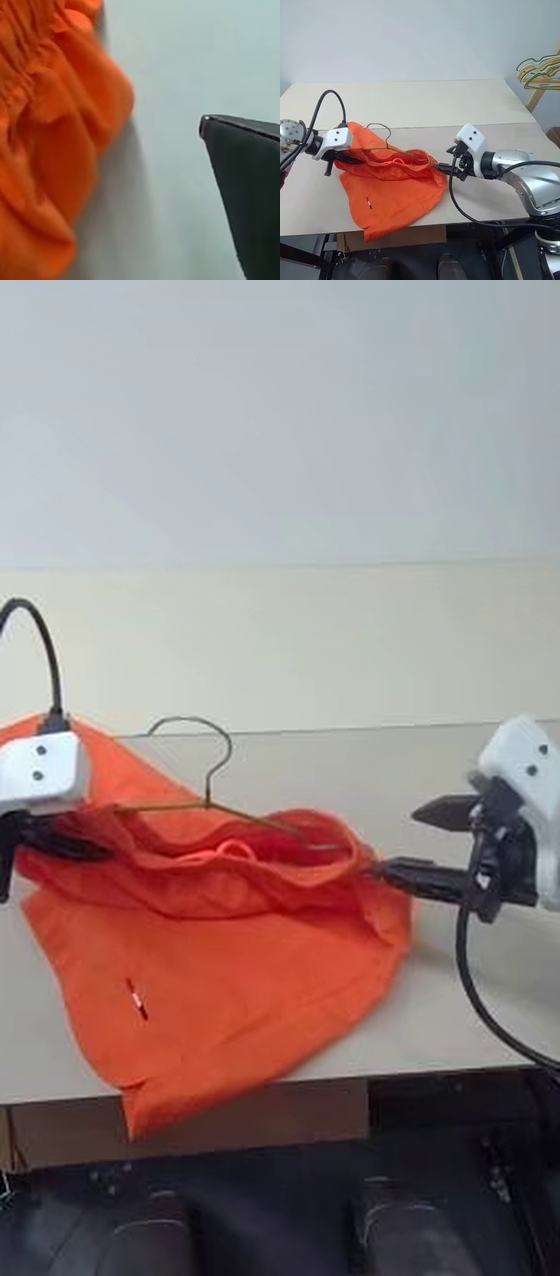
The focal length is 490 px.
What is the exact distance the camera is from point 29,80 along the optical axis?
11.7 cm

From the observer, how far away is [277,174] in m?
0.082

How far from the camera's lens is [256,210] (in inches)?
3.49

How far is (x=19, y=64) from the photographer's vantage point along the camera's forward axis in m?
0.114

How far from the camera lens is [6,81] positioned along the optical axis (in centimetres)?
11.2

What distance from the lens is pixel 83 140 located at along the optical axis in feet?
0.435

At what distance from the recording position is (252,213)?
90 millimetres
